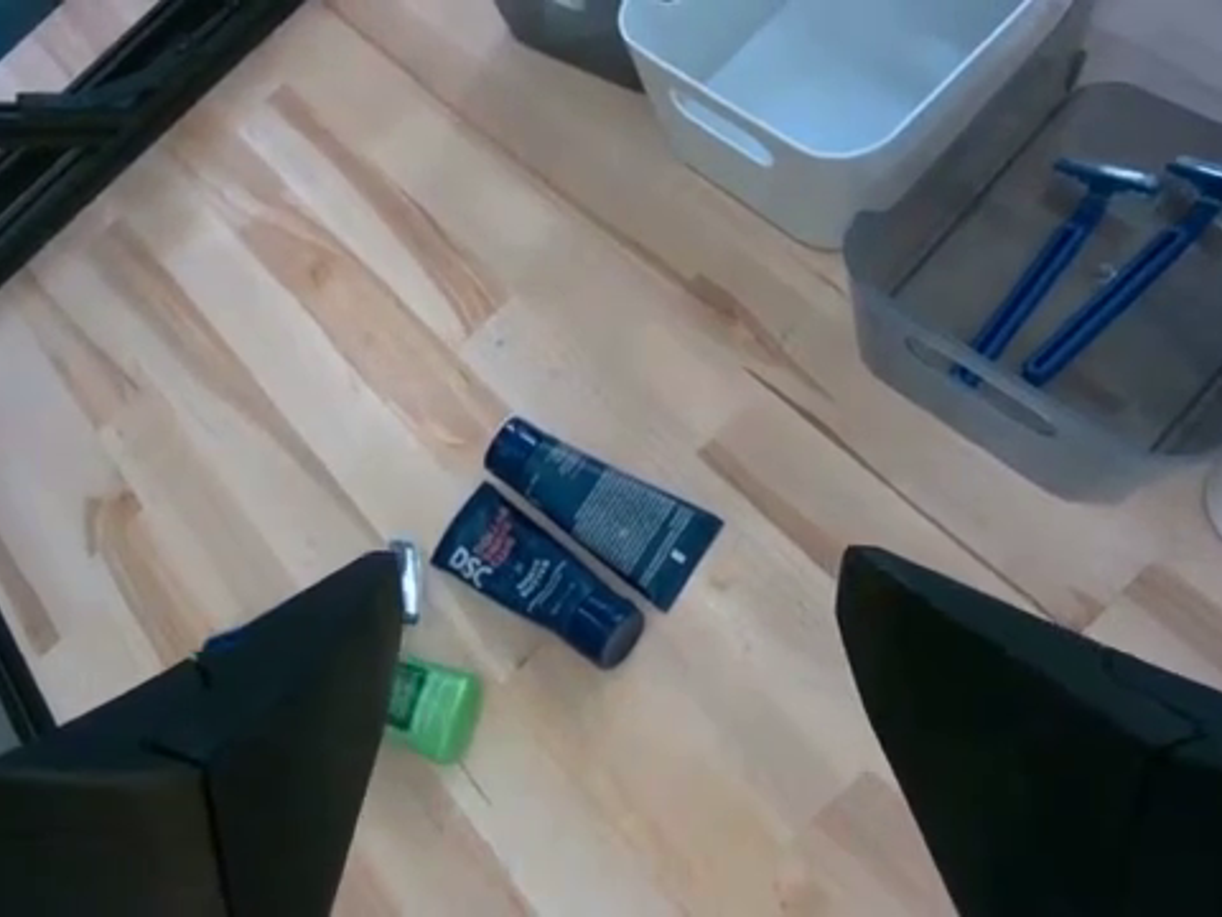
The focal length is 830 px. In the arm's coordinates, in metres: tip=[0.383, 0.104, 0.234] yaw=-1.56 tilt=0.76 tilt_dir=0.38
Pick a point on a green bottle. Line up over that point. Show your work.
Green bottle: pixel (431, 706)
Where the gripper would land: (794, 698)
Error right in the picture ~ -0.140 m
Error up in the picture ~ -0.002 m
Picture right, in the arm's axes = (cos(yaw), sin(yaw)) = (cos(-1.56), sin(-1.56)) = (0.011, -1.000)
Picture up, in the arm's axes = (-sin(yaw), cos(yaw)) = (1.000, 0.011)
Move = error right * picture right + error up * picture up = -0.140 * (0.011, -1.000) + (-0.002) * (1.000, 0.011) = (-0.004, 0.140) m
New position = tip + move = (0.383, 0.104) + (-0.004, 0.140) = (0.379, 0.244) m
Distance to move = sqrt((-0.004)**2 + 0.140**2) = 0.140 m
Already lined up (within 0.02 m)? 0.140 >= 0.02, so no
